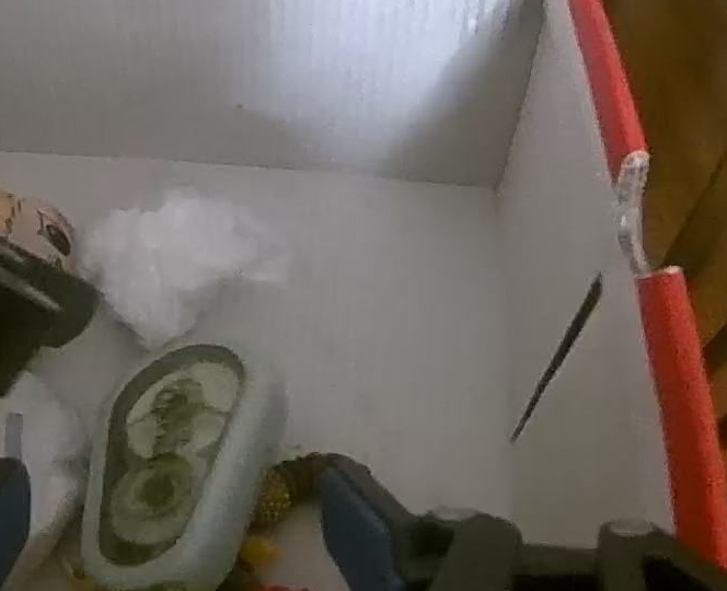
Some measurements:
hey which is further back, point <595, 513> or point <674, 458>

point <595, 513>

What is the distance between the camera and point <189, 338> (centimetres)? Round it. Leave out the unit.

24

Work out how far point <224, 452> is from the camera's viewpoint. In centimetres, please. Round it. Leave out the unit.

19

